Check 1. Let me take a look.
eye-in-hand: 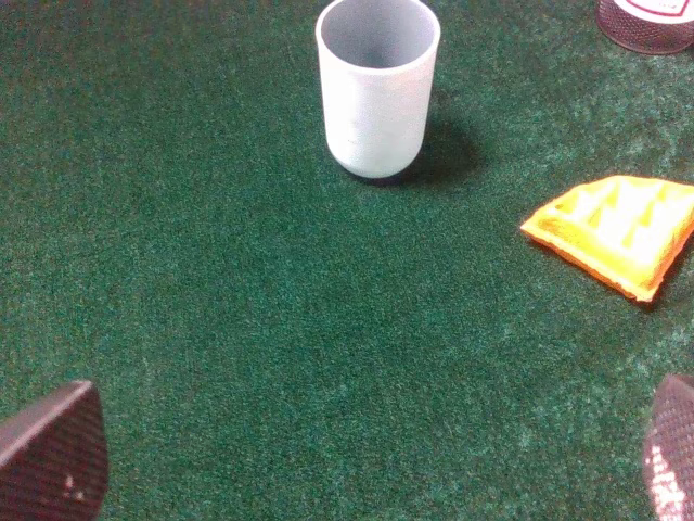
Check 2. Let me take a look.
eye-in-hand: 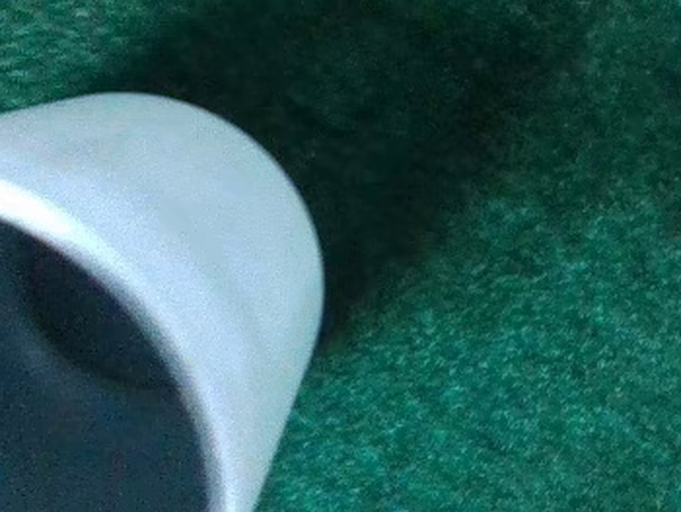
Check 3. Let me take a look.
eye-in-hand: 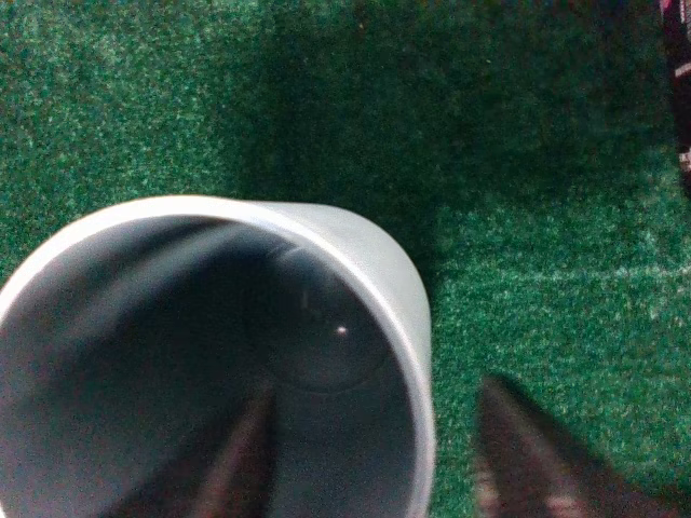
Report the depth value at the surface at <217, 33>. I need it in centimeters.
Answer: Maybe 20.0 cm.
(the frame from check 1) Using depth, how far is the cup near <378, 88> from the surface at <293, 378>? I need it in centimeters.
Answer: Around 17.5 cm, point to point.
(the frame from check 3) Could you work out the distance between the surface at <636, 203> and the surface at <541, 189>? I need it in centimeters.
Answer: About 2.6 cm, straight-line.
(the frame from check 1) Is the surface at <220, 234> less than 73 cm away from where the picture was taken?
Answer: yes
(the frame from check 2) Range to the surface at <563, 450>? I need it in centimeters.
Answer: The camera is 23.1 cm from the surface at <563, 450>.
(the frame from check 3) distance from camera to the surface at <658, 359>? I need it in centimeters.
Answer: The camera is 19.2 cm from the surface at <658, 359>.
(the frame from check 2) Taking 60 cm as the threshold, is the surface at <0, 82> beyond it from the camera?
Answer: no
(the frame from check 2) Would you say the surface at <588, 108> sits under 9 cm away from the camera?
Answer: no
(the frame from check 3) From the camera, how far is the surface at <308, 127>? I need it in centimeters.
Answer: 19.9 cm or so.
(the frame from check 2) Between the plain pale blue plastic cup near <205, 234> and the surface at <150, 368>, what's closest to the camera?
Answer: It's the plain pale blue plastic cup near <205, 234>.
